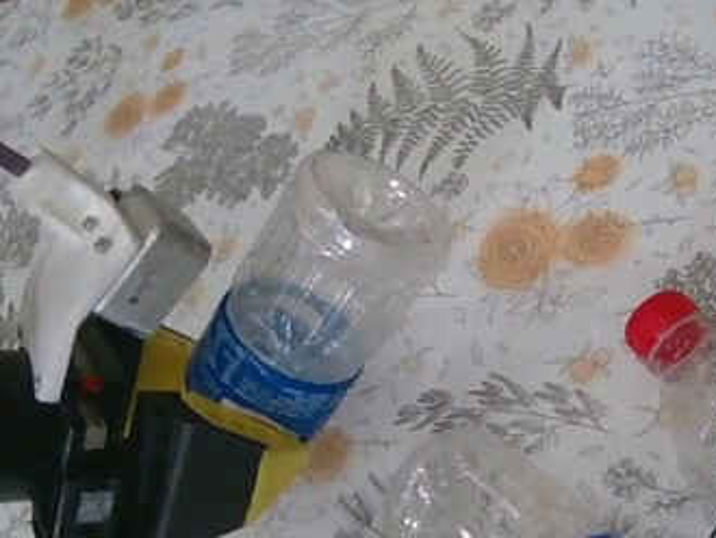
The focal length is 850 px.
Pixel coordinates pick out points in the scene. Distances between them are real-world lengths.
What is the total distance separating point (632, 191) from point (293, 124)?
24.1cm

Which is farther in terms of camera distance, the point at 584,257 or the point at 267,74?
the point at 267,74

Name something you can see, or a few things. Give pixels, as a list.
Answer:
- blue-labelled clear bottle [309,313]

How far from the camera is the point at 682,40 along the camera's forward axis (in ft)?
1.413

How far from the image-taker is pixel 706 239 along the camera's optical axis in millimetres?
372

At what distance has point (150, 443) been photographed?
1.015 ft

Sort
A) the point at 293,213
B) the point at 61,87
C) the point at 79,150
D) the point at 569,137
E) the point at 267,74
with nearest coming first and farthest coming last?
1. the point at 293,213
2. the point at 569,137
3. the point at 267,74
4. the point at 79,150
5. the point at 61,87

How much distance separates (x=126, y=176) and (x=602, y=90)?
1.149ft

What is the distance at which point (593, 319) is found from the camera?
1.263 ft

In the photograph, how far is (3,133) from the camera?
0.758m

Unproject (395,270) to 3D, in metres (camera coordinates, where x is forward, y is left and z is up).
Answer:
(0.311, -0.015, -0.001)

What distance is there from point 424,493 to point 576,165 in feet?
0.644

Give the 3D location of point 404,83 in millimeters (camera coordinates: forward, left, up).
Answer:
(527, -30, 112)

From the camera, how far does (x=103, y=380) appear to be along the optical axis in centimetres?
31.5

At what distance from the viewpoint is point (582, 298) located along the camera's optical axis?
39.3 cm

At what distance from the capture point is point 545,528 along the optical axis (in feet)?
0.977

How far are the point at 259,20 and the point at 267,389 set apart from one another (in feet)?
1.250

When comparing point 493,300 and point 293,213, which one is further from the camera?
point 493,300
